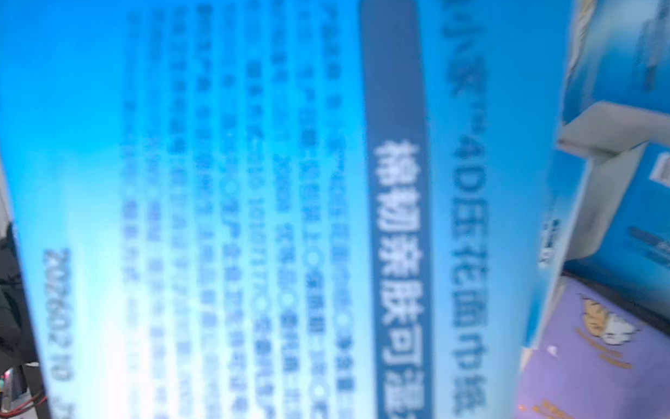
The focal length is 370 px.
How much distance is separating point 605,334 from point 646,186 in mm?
96

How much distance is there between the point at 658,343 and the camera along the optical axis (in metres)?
0.262

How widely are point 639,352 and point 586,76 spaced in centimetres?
18.8

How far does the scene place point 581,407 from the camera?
0.252m

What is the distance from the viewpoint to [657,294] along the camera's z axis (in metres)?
0.260

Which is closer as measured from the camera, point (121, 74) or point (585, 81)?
point (121, 74)

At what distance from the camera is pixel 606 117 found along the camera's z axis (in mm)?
303

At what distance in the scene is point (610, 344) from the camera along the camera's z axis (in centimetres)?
26.1

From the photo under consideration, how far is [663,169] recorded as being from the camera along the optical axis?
0.911 ft

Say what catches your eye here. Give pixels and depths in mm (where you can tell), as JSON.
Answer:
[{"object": "blue pack", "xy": [251, 255]}, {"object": "lilac pack", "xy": [615, 387], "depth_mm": 255}]

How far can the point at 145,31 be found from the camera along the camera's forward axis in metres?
0.045

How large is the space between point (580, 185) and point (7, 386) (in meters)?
0.497

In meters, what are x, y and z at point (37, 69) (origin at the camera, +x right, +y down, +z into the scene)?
(-0.038, -0.017, 0.043)

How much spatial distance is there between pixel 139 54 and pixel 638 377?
32.5 cm

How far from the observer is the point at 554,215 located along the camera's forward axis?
10.58 inches

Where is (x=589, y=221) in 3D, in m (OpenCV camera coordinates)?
(0.178, 0.010, 0.290)

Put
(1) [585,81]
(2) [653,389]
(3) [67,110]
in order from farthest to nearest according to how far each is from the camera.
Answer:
(1) [585,81] → (2) [653,389] → (3) [67,110]
